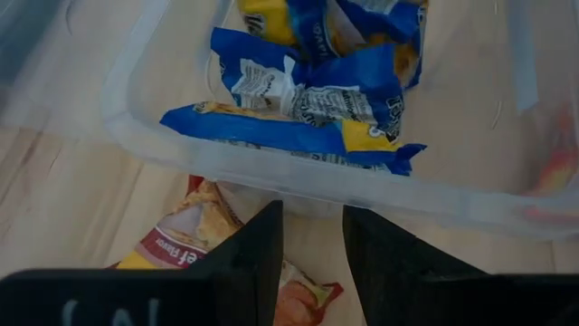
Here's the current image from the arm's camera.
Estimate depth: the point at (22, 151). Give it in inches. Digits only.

10.4

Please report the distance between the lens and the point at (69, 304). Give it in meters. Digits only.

0.034

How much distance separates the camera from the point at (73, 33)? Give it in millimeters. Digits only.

319

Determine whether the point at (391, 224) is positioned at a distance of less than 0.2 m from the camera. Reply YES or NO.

YES.

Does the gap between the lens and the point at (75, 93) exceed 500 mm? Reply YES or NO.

NO.

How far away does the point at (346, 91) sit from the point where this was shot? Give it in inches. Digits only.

5.3

